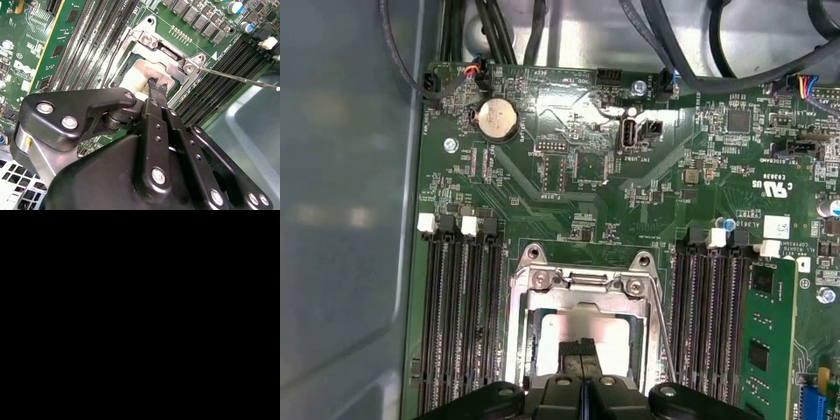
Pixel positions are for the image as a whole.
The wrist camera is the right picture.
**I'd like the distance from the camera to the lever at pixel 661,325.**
17.2 centimeters

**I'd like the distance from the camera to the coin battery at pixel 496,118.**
17.2 centimeters

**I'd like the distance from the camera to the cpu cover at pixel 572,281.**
17.0 centimeters

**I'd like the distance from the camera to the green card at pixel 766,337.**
15.3 centimeters

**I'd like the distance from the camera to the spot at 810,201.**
17.5 centimeters

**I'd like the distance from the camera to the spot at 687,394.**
10.3 centimeters

